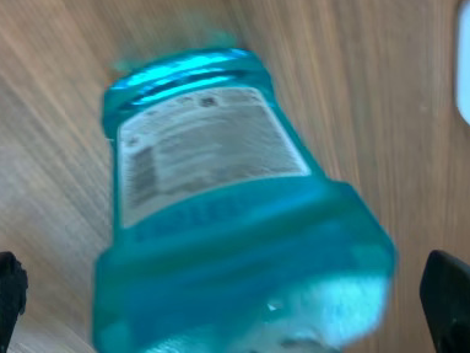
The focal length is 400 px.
### Along the tool's pointing axis, how far past the tip is the barcode at column 141, row 174, in inches? Just the number.
1.8

### The barcode at column 141, row 174 — left of the gripper or not?
yes

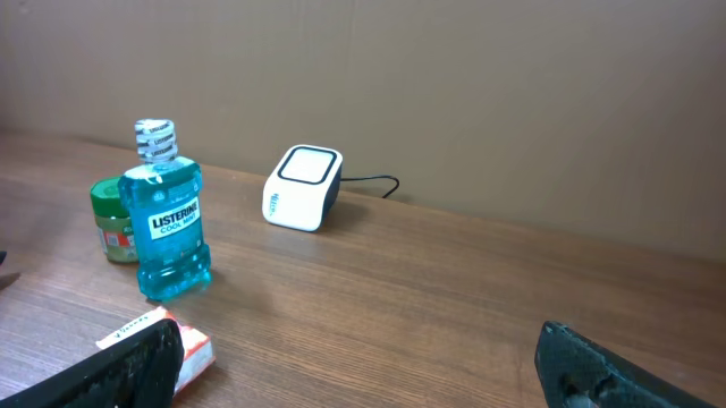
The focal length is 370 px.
### Along the tool's pointing axis, how far past the tip is the green-lidded jar, in inches? Just the number.
10.7

### The mouthwash bottle — left of the gripper or not?
yes

